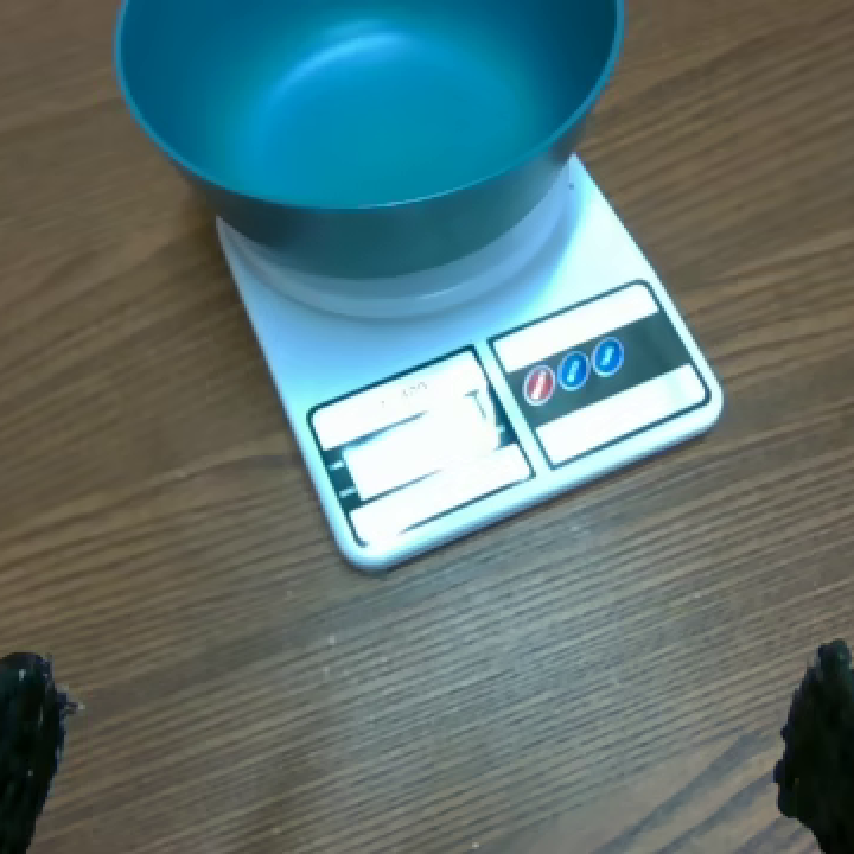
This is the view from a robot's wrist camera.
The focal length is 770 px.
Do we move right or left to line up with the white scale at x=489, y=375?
right

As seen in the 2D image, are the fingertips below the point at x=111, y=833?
no

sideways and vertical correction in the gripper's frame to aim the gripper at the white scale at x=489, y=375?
2.0 cm right and 3.7 cm down

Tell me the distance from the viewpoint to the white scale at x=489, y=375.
28.7 cm

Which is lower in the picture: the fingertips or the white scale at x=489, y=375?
the fingertips

